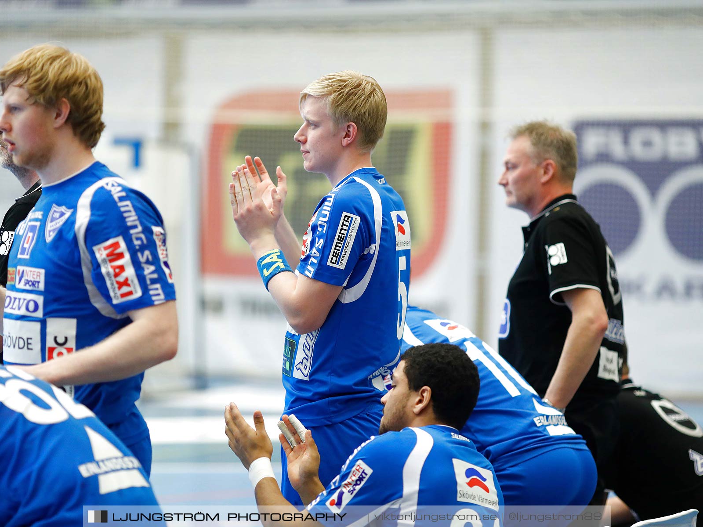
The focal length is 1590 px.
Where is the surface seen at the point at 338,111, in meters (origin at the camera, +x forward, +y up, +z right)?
(5.82, 0.56, -0.05)

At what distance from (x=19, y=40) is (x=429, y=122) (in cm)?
798

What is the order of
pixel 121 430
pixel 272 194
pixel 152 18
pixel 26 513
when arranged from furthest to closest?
pixel 152 18, pixel 272 194, pixel 121 430, pixel 26 513

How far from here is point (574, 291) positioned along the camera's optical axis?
7.54m

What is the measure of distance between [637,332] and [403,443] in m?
16.2

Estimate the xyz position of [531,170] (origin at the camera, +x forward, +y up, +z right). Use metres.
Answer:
(8.27, 0.48, 0.94)

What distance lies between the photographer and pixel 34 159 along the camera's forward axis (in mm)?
4814

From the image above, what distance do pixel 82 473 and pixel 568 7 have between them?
68.5ft

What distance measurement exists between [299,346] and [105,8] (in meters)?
22.1

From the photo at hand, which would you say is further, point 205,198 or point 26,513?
point 205,198

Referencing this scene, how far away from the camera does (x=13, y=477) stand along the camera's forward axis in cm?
382

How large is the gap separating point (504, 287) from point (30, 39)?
32.5 ft

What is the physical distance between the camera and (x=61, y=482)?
3801 mm

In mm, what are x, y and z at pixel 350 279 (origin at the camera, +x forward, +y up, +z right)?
(5699, -56, -2)

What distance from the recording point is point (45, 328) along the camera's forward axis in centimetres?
474

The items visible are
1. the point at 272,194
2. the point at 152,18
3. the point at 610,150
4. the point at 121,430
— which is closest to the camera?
the point at 121,430

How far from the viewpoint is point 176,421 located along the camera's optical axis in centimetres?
1779

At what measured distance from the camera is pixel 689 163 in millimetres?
20826

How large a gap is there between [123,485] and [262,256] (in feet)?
6.22

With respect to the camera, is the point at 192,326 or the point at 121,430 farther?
the point at 192,326

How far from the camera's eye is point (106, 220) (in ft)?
15.3

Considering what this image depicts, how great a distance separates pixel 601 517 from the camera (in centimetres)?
767

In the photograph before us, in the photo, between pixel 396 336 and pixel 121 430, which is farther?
pixel 396 336
